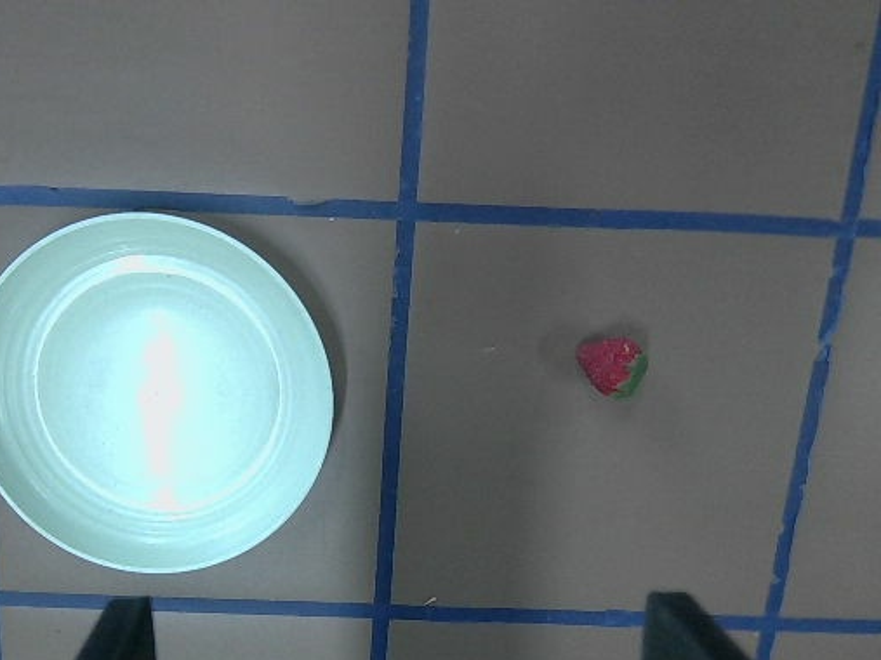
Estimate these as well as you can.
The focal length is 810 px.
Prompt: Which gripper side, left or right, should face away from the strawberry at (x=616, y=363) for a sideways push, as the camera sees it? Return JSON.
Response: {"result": "left"}

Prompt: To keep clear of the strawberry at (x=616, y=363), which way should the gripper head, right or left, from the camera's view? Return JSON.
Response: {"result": "left"}

